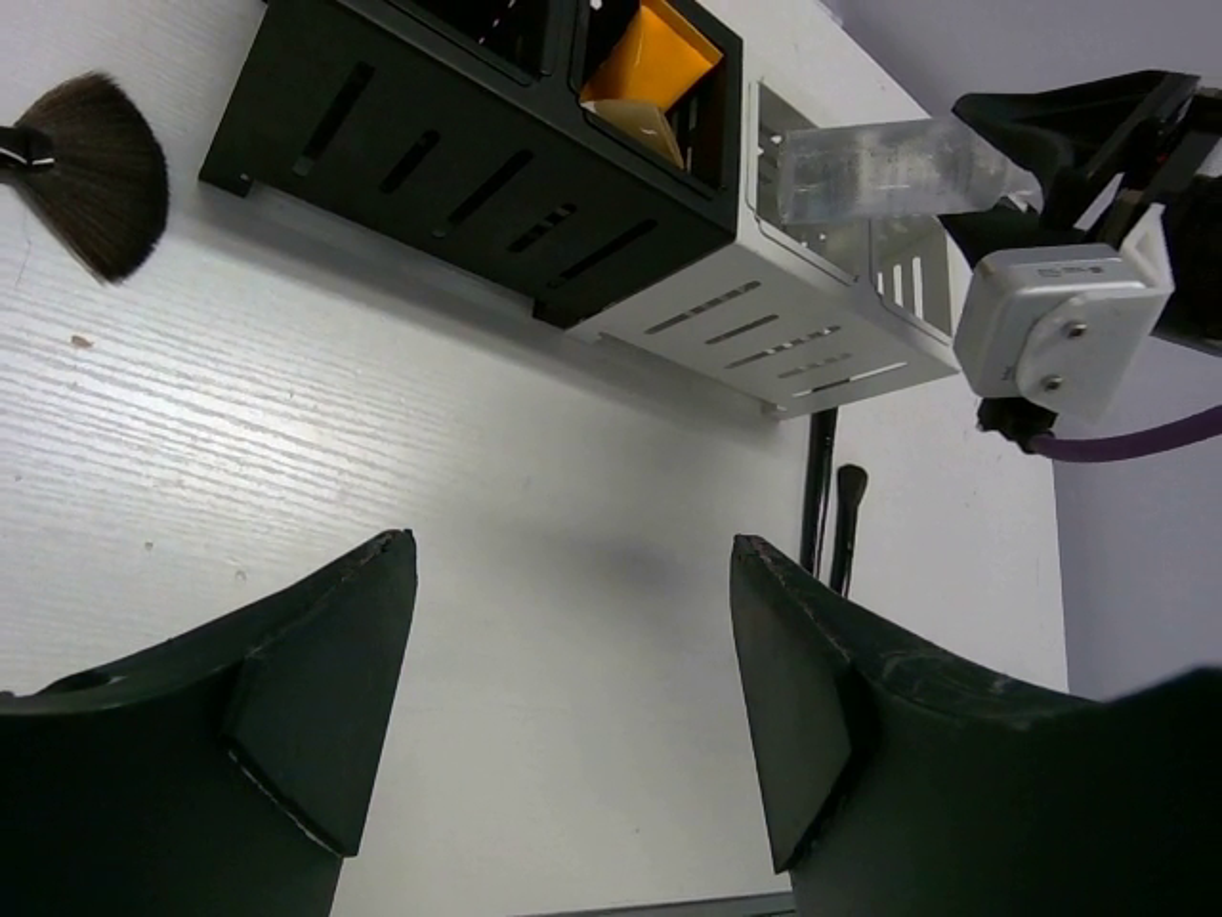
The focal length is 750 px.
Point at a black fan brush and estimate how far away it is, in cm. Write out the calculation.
Location: (83, 153)
Opposite edges: (44, 221), (147, 125)
Size in the image = sqrt((147 - 44)^2 + (221 - 125)^2) = 141 px
Actual size ≈ 5.7 cm
Distance from the camera = focal length * actual size / size in the image = 750 * 5.7 / 141 = 30.3 cm
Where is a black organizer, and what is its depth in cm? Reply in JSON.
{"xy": [426, 119], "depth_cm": 26.4}
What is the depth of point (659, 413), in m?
0.453
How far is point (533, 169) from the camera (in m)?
0.285
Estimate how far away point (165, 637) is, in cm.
27.9
